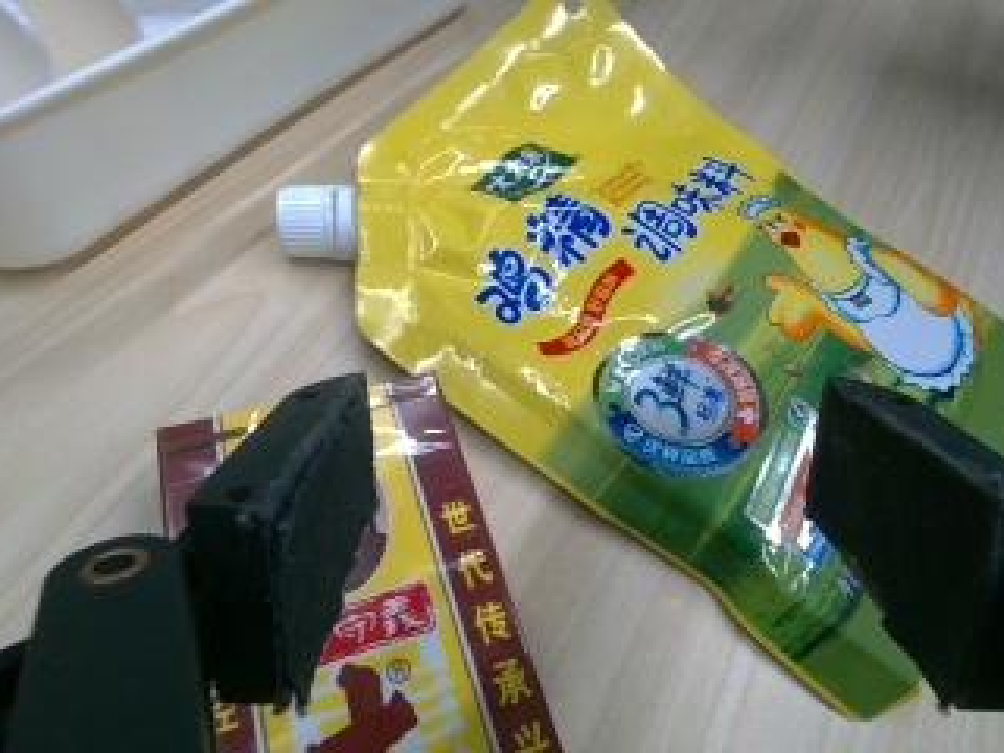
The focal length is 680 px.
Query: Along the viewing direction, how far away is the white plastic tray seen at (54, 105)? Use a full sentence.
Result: The camera is separated from the white plastic tray seen at (54, 105) by 14.9 cm.
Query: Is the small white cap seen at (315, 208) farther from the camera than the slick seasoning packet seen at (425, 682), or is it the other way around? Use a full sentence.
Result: Of the pair the small white cap seen at (315, 208) and the slick seasoning packet seen at (425, 682), the one farther out is the small white cap.
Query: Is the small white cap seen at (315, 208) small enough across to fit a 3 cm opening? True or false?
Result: true
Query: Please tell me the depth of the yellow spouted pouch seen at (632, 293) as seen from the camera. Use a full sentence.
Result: The depth of the yellow spouted pouch seen at (632, 293) is 18.7 cm.
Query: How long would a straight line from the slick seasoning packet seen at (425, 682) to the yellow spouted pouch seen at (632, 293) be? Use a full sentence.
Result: The actual distance between the slick seasoning packet seen at (425, 682) and the yellow spouted pouch seen at (632, 293) is close to 11.2 cm.
